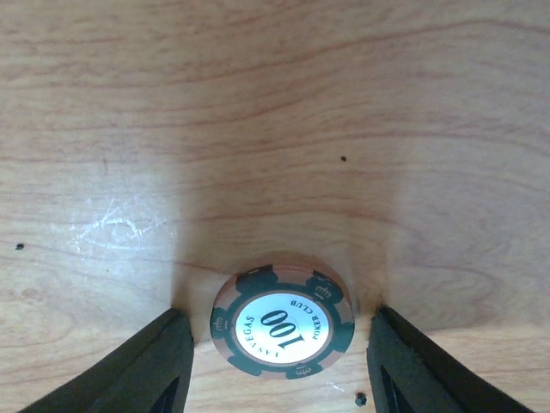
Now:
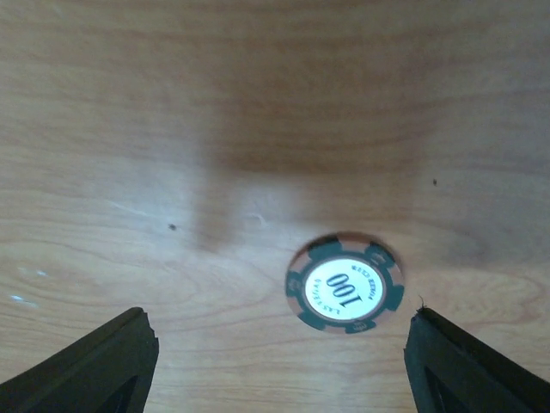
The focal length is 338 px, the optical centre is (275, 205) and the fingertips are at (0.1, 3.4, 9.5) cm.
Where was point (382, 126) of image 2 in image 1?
[264, 87]
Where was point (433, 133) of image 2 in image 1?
[331, 90]
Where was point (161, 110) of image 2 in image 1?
out of view
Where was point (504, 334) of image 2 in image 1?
[458, 340]
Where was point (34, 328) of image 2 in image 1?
out of view
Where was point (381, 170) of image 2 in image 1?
[273, 147]
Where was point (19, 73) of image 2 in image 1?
out of view
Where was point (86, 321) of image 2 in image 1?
out of view
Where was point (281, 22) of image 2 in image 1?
out of view
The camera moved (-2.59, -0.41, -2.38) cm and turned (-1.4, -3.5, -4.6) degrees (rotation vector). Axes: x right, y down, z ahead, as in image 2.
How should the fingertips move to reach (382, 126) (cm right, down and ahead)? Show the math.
In image 1: (264, 87)
Lens distortion: small
With the camera's turn undone = (264, 87) rotated by (1.4, 3.5, 4.6) degrees = (295, 78)
Parallax in x = 295 - 382 = -87 px
Pixels from centre = 295 - 275 = 20 px
Depth = (focal length * move right - pixels from centre * move ahead) / parallax = (338 * (-2.59) - 20 * (-2.38)) / (-87) = (-875.42 - (-47.6)) / (-87) = -827.82 / (-87) = 9.5 cm
Right of the camera = (x - centre x) * depth / focal length = (382 - 275) * 9.5 / 338 = 3.0 cm
Down from the camera = (y - centre y) * depth / focal length = (126 - 205) * 9.5 / 338 = -2.2 cm
Offset = (right, down, depth) - fingertips = (3.0, -2.2, 9.5) - (0.1, 3.4, 9.5) = (2.9, -5.6, 0.0) cm
Would the fingertips close on that exact spot? no
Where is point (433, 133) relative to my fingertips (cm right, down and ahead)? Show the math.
In image 1: (331, 90)
Lens distortion: small
With the camera's turn undone = (331, 90) rotated by (1.4, 3.5, 4.6) degrees = (363, 85)
Parallax in x = 363 - 433 = -70 px
Pixels from centre = 363 - 275 = 88 px
Depth = (focal length * move right - pixels from centre * move ahead) / parallax = (338 * (-2.59) - 88 * (-2.38)) / (-70) = (-875.42 - (-209.44)) / (-70) = -665.98 / (-70) = 9.5 cm
Right of the camera = (x - centre x) * depth / focal length = (433 - 275) * 9.5 / 338 = 4.4 cm
Down from the camera = (y - centre y) * depth / focal length = (133 - 205) * 9.5 / 338 = -2.0 cm
Offset = (right, down, depth) - fingertips = (4.4, -2.0, 9.5) - (0.1, 3.4, 9.5) = (4.3, -5.4, 0.0) cm
Would the fingertips close on that exact spot? no
